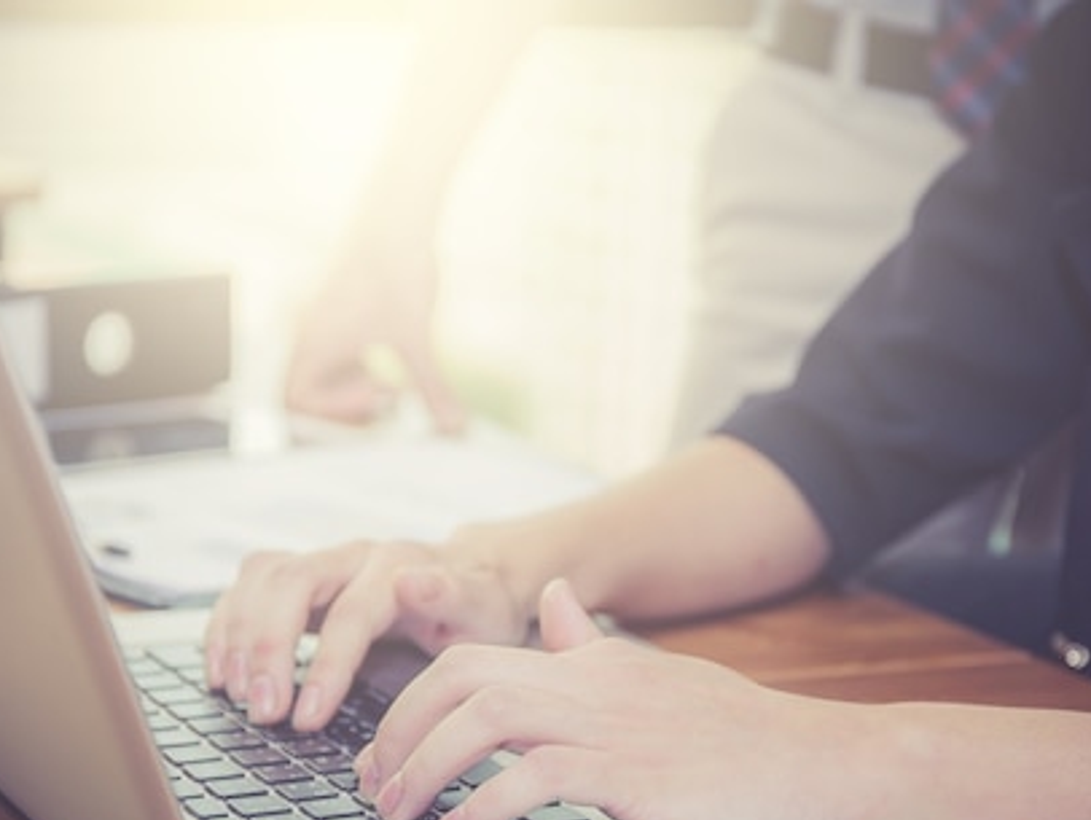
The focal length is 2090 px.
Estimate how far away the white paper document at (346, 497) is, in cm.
133.5
